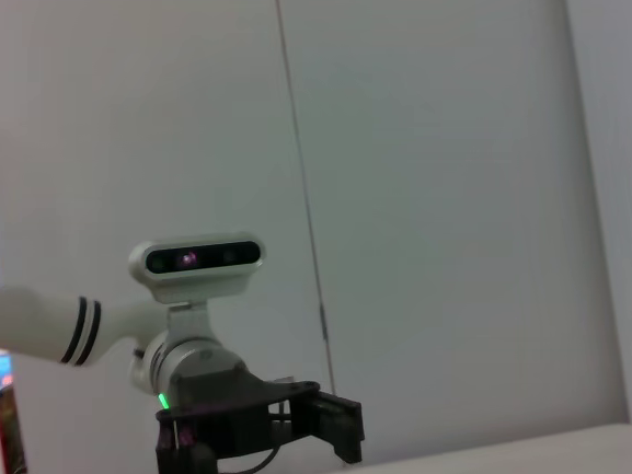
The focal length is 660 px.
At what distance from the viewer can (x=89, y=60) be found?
31.01 inches

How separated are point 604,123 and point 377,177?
0.915ft

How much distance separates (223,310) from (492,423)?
0.370 meters

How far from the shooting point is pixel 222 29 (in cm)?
80.1

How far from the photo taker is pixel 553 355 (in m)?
0.858

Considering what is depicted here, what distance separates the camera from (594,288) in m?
0.863

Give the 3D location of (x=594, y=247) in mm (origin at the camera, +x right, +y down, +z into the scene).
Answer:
(357, 14, 861)

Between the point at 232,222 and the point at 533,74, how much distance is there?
1.384ft

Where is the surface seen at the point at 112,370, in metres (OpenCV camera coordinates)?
(-0.246, 0.162, 0.802)

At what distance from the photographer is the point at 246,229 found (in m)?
0.812

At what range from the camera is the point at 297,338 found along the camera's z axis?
0.824 m

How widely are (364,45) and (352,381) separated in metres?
0.418

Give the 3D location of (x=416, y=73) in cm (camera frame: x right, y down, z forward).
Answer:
(12.5, -20.3, 82.9)

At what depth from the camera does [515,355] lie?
85.3 centimetres

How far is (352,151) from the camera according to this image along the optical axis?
82.2 centimetres

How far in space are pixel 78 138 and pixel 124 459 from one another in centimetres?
39.0

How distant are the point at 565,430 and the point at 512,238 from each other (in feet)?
0.845

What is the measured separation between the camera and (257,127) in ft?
2.654
